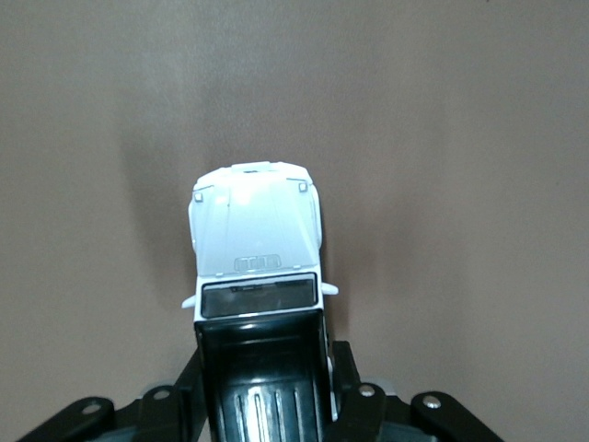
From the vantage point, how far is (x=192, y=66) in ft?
0.501

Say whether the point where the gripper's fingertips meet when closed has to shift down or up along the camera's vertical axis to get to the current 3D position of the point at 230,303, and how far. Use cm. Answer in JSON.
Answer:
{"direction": "up", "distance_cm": 3.4}

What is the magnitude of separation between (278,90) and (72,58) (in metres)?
0.088

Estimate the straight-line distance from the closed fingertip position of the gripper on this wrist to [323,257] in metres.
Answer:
0.052

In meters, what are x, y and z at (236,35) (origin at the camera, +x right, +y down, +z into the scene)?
(-0.026, -0.081, 0.152)

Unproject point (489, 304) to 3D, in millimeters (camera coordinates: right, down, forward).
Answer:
(94, 39, 174)

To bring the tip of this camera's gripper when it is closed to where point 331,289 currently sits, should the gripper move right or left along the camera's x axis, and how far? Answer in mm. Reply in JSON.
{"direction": "right", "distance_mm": 26}

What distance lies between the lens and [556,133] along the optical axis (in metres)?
0.166

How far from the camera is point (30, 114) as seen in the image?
0.495 feet

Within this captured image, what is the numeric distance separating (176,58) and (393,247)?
0.128m

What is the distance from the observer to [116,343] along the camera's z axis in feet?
0.541

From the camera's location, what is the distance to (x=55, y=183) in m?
0.155

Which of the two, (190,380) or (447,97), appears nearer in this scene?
(190,380)

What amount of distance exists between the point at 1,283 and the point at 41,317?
0.023 metres

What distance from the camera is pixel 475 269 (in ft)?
0.564

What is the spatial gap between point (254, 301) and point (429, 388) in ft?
0.363

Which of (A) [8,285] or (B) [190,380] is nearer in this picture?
(B) [190,380]

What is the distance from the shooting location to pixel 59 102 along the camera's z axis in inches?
5.95

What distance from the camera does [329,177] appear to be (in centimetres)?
16.2

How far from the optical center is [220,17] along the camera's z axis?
15.1cm

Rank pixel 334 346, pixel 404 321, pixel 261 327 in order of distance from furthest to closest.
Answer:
pixel 404 321 → pixel 334 346 → pixel 261 327

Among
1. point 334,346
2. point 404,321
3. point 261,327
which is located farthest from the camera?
point 404,321

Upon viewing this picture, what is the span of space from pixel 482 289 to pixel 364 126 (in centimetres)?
9.8

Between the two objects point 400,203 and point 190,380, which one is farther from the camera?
point 400,203

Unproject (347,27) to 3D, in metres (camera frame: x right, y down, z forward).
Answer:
(0.022, -0.086, 0.155)

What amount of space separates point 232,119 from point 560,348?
0.196 metres

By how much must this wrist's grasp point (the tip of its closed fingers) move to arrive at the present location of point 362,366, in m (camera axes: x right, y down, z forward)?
(0.042, 0.007, 0.010)
